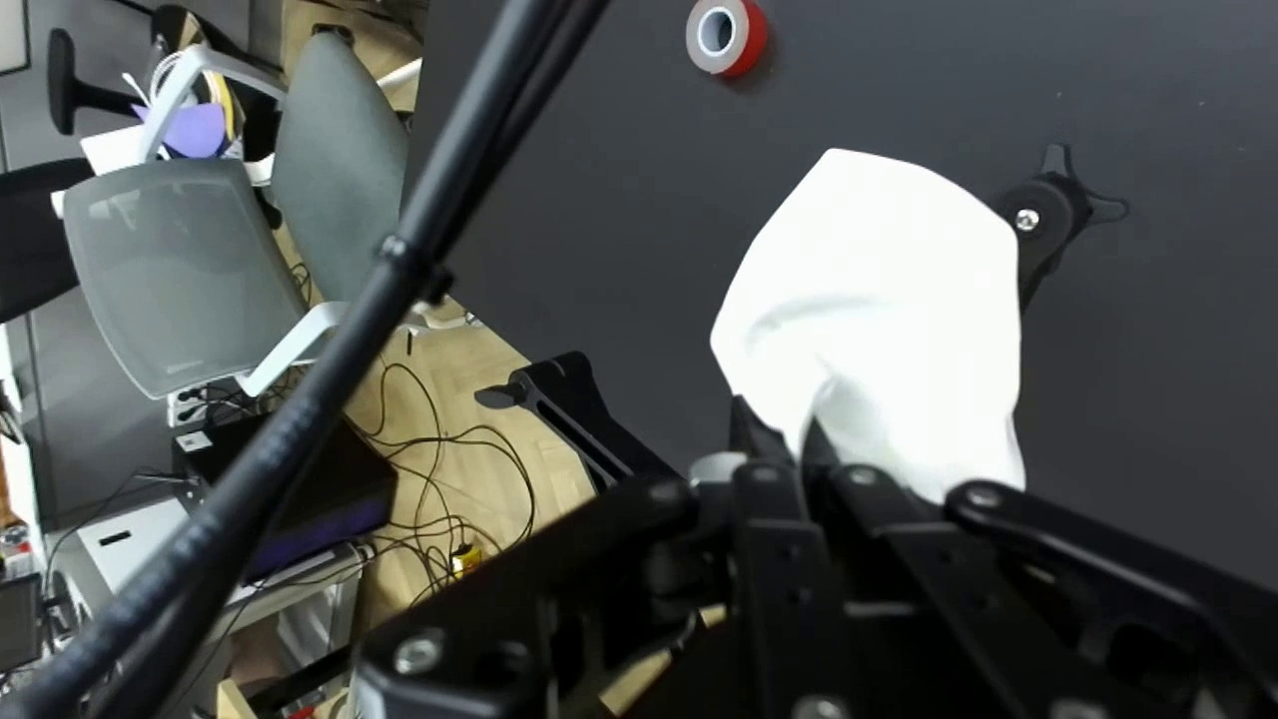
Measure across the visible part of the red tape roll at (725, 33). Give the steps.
Real size: about 5.6 cm
Opposite edges: (686, 38), (766, 38)
Size in the image = 766 - 686 = 80 px
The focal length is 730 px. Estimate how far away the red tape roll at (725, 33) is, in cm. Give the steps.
Depth = focal length * real size / size in the image = 730 * 5.6 / 80 = 51.1 cm
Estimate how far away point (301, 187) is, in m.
1.529
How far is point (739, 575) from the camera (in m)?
0.095
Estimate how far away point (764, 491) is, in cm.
12.3
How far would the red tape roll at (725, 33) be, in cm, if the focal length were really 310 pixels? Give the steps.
Depth = focal length * real size / size in the image = 310 * 5.6 / 80 = 21.7 cm
